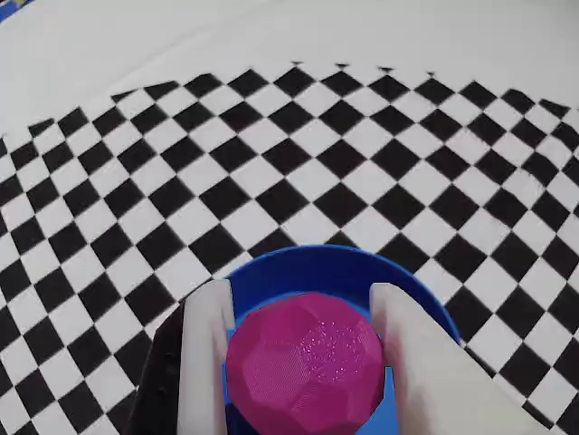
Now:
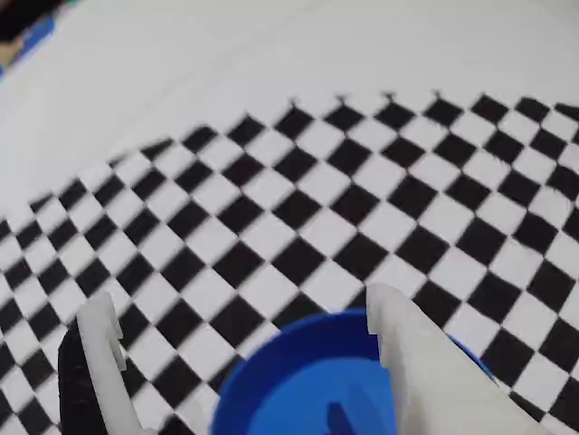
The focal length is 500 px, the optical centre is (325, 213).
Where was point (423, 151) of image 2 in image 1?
[412, 122]
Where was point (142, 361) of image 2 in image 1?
[118, 277]
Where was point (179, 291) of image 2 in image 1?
[165, 217]
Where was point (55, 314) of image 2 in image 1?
[39, 230]
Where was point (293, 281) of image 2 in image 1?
[275, 219]
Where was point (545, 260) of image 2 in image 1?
[511, 233]
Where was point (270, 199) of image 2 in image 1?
[263, 145]
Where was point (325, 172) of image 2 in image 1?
[317, 128]
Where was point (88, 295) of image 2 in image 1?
[74, 214]
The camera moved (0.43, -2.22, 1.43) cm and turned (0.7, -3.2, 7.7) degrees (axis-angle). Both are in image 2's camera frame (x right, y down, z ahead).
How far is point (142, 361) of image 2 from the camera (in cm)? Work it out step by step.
In image 1: (118, 277)
Lens distortion: too large to triangulate
Depth ≈ 20.4 cm
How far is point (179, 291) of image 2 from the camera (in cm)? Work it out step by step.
In image 1: (165, 217)
Lens distortion: too large to triangulate
Depth ≈ 22.2 cm
